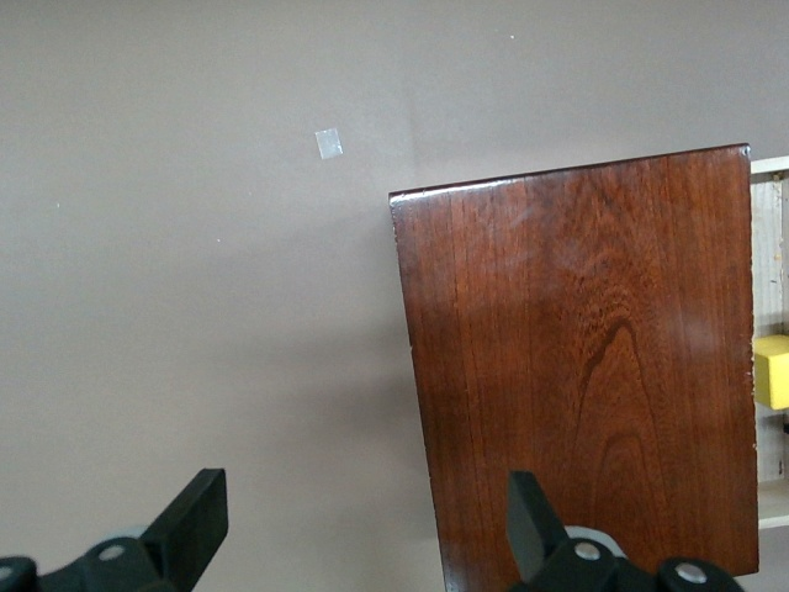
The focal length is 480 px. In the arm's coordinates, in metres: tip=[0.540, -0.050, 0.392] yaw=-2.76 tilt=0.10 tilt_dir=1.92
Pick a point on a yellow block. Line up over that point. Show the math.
Yellow block: pixel (771, 350)
Where the gripper would land: (390, 291)
Offset right in the picture ~ 0.333 m
Offset up in the picture ~ -0.032 m
Picture right, in the arm's axes = (cos(yaw), sin(yaw)) = (cos(-2.76), sin(-2.76)) = (-0.928, -0.372)
Picture up, in the arm's axes = (-sin(yaw), cos(yaw)) = (0.372, -0.928)
Move = offset right * picture right + offset up * picture up = 0.333 * (-0.928, -0.372) + (-0.032) * (0.372, -0.928) = (-0.321, -0.094) m
Target = tip + move = (0.540, -0.050) + (-0.321, -0.094) = (0.219, -0.144) m
Length of the move = sqrt((-0.321)**2 + (-0.094)**2) = 0.334 m
Lined up before moving (within 0.02 m)? 0.334 >= 0.02, so no
